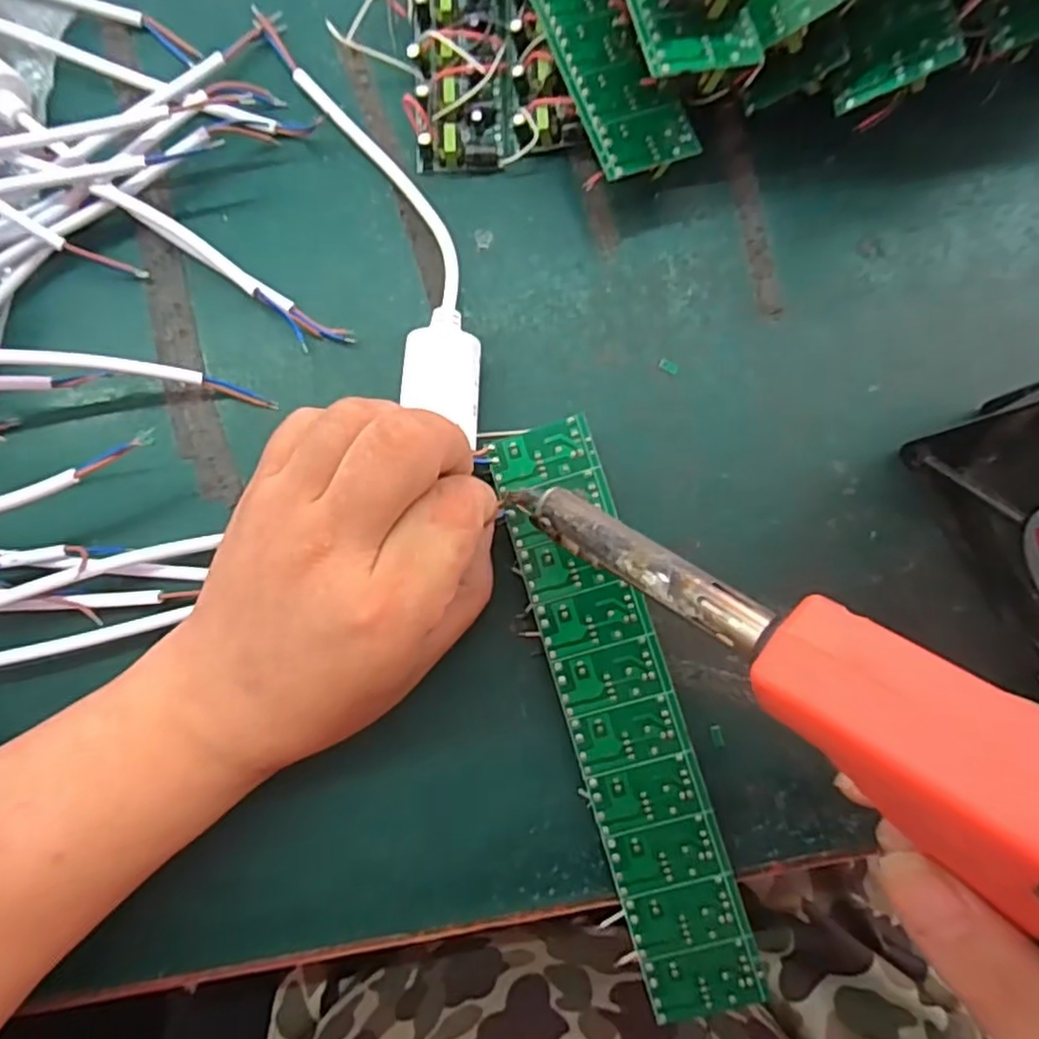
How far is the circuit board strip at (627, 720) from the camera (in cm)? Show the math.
Edges: (532, 429), (715, 1011)
Actual size ≈ 21.8 cm
Size in the image = √((715 - 532)² + (1011 - 429)²) = 610 px
Focal length ≈ 690 px
Distance = focal length × actual size / size in the image = 690 × 21.8 / 610 = 24.7 cm
